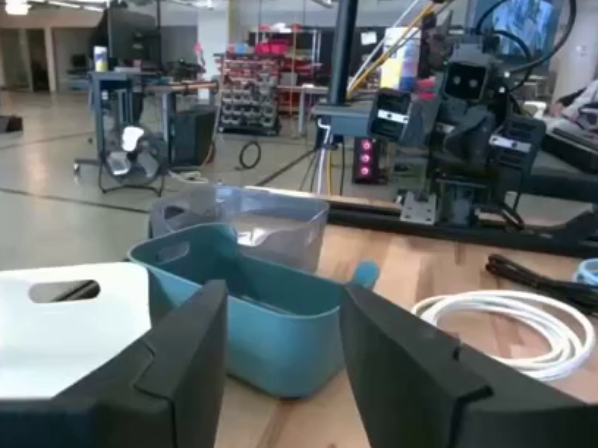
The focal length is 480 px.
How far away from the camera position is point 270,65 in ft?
14.887

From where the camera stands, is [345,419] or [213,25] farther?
[213,25]

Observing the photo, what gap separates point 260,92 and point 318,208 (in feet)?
13.939

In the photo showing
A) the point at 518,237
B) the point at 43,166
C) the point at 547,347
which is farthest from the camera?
the point at 43,166

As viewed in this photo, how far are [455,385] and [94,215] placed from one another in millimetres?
2935

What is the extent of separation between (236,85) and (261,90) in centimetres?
24.5

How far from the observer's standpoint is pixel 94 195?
303.6 cm

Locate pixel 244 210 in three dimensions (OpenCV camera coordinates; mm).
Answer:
(-66, -16, 552)

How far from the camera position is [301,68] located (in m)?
4.728

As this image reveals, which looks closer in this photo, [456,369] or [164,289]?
[456,369]

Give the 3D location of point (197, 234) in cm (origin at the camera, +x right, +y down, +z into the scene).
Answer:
(-10.9, 1.2, 49.5)

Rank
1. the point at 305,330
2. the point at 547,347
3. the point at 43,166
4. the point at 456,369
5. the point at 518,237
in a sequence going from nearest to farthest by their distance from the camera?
the point at 456,369
the point at 305,330
the point at 547,347
the point at 518,237
the point at 43,166

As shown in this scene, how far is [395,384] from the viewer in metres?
0.079

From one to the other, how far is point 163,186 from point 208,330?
327.4cm

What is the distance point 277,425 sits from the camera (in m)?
0.351

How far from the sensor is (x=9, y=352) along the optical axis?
0.366m

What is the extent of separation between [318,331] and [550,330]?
266mm

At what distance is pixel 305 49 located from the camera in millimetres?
4727

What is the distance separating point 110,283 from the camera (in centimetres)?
37.7

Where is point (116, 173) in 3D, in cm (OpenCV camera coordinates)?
(-133.9, -37.1, 334.6)

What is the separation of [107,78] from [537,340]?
145.95 inches

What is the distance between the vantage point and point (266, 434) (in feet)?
1.122

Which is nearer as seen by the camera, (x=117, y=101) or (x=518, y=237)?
(x=518, y=237)
